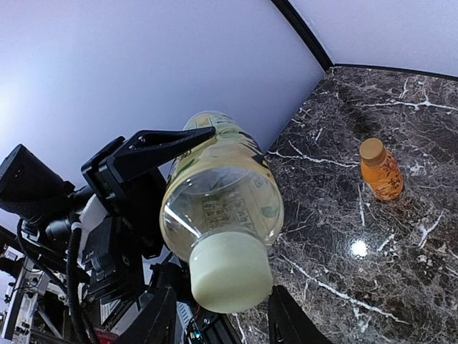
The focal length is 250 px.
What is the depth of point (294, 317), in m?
0.068
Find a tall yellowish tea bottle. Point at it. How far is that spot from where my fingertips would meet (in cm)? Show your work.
Where the fingertips would meet: at (223, 297), depth ≈ 9.4 cm
Tall yellowish tea bottle: at (222, 186), depth ≈ 11.8 cm
Forward = object depth − fingertip depth = 11.8 − 9.4 = 2.4 cm
Right of the fingertips ≈ 0.0 cm
Down from the fingertips ≈ -4.5 cm
Distance = √(forward² + right² + down²) = √(2.4² + 0.0² + (-4.5)²) = 5.1 cm
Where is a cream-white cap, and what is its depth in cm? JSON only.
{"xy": [231, 271], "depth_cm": 8.1}
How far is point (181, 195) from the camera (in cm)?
12.0
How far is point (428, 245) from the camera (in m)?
0.269
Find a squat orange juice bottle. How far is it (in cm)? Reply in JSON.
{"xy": [381, 173], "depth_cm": 31.4}
